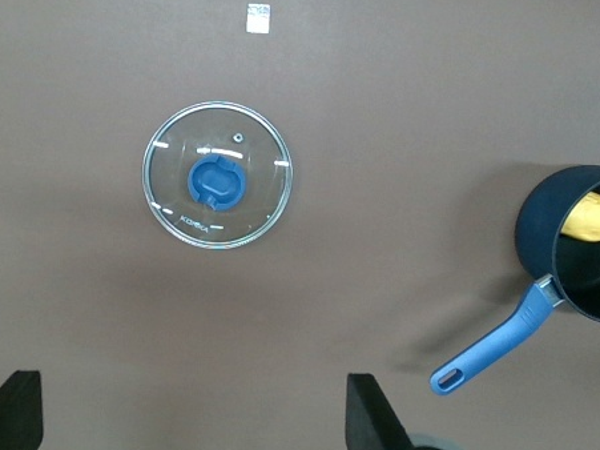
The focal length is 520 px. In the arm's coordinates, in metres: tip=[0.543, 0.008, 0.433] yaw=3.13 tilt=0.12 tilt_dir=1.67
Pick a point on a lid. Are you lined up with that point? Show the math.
Lid: pixel (217, 175)
Going straight down, the gripper lands at: (214, 170)
Gap right in the picture ≈ 0.003 m
Gap up in the picture ≈ -0.005 m
Picture right, in the arm's axes = (cos(yaw), sin(yaw)) = (cos(3.13), sin(3.13)) = (-1.000, 0.012)
Picture up, in the arm's axes = (-sin(yaw), cos(yaw)) = (-0.012, -1.000)
Move = gap right × picture right + gap up × picture up = 0.003 × (-1.000, 0.012) + (-0.005) × (-0.012, -1.000) = (-0.003, 0.005) m
Goal = tip + move = (0.543, 0.008) + (-0.003, 0.005) = (0.540, 0.013) m
Distance to move = √((-0.003)² + 0.005²) = 0.006 m
Lined up (within 0.02 m)? 0.006 < 0.02, so yes
